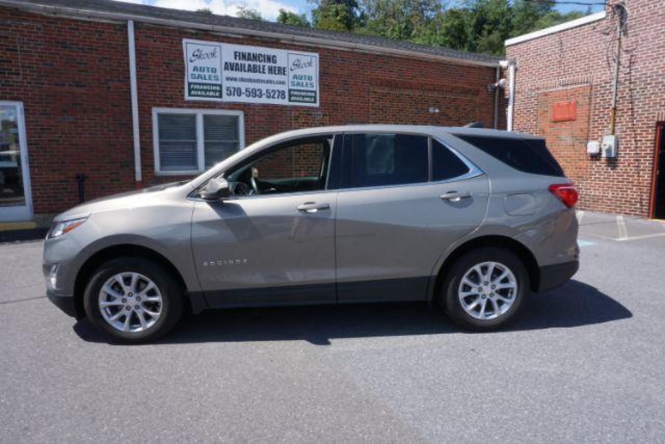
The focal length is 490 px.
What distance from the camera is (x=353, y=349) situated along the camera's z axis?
3959 mm

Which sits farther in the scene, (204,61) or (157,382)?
(204,61)

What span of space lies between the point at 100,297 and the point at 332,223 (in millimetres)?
1988

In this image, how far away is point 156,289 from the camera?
4.00 m

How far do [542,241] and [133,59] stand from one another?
876cm

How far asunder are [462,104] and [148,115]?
877cm

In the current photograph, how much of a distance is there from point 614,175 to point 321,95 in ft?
23.9

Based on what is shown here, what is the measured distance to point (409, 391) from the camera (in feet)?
10.6

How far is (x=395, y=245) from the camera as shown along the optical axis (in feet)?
13.4

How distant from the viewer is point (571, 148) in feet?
41.4

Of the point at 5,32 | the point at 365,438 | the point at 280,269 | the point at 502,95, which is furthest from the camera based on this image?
the point at 502,95

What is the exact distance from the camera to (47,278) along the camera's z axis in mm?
4086

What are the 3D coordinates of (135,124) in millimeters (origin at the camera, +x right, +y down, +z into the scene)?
(-4018, -1984, 9984)

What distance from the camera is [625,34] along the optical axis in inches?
439

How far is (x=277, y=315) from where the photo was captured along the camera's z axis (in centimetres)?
477

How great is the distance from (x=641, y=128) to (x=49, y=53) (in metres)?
12.5

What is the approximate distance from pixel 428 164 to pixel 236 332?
2.25 meters

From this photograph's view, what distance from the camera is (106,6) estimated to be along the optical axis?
10.4 meters

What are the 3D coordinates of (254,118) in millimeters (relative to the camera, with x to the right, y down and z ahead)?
(-1790, -2382, 11273)

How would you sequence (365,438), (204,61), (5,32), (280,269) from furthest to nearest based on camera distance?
(204,61), (5,32), (280,269), (365,438)

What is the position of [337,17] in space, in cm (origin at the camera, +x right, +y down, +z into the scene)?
(38, -1735, 4144)

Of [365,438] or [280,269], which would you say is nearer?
[365,438]

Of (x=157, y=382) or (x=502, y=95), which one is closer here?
(x=157, y=382)
